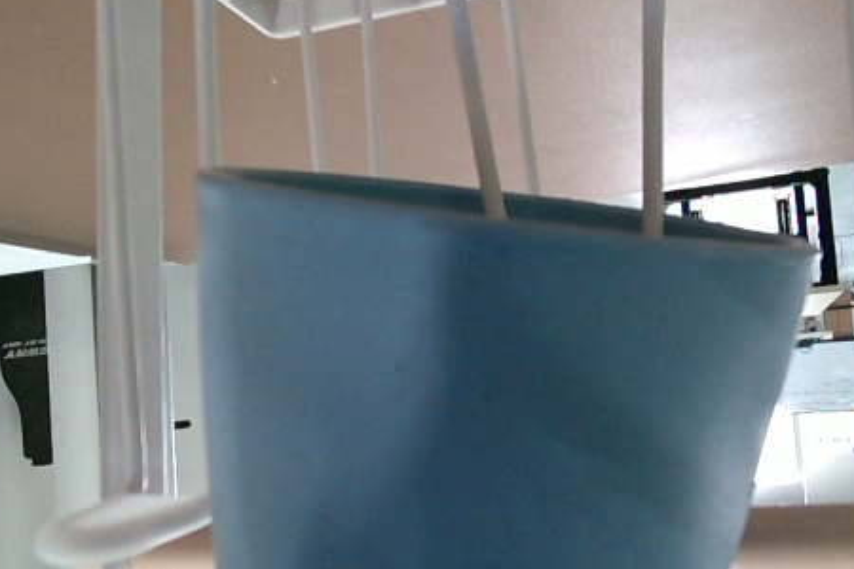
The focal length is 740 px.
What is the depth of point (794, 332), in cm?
9.1
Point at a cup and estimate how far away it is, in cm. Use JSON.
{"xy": [481, 513], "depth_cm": 8.9}
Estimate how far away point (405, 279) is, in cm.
8.3
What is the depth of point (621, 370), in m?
0.086
